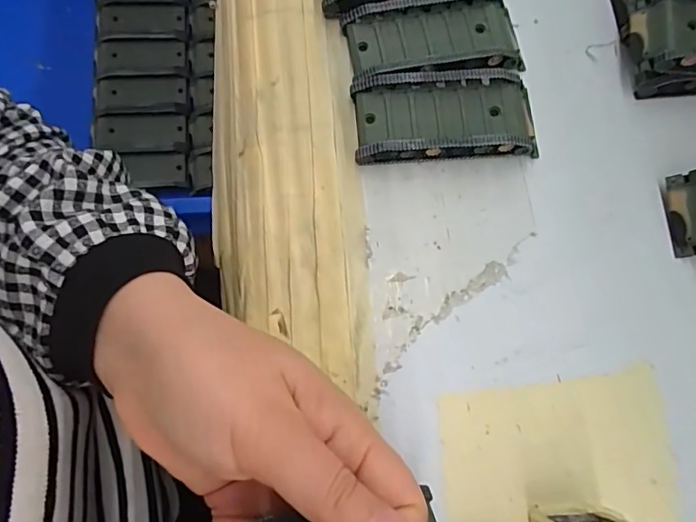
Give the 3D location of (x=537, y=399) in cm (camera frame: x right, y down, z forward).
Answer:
(9.0, 6.6, 24.3)

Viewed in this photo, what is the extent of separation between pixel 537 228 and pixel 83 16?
0.63 meters

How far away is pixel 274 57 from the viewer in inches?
10.98

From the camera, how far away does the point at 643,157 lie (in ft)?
0.92

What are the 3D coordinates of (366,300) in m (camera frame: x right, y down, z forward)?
(0.009, 0.020, 0.253)

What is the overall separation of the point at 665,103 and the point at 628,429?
0.18 metres

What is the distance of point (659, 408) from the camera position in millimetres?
243

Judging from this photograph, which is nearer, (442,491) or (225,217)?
(442,491)

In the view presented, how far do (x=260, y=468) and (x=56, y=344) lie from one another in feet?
0.37

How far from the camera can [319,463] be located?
0.16 metres

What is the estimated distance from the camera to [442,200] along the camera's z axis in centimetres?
26.8

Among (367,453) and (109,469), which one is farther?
(109,469)

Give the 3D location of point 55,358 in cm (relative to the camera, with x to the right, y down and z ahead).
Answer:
(-12.3, 4.1, 21.4)

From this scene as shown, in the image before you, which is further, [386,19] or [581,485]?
[386,19]

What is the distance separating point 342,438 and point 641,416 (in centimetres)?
15.6

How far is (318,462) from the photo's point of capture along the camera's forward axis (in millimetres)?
163

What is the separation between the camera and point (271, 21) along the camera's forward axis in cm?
28.5

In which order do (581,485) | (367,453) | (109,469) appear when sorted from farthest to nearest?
(109,469)
(581,485)
(367,453)

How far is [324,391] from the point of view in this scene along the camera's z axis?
0.18 metres

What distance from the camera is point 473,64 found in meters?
0.27

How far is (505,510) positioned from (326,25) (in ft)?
0.88

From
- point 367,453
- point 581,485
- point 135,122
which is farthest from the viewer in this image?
point 135,122

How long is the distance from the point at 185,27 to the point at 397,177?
40.1cm
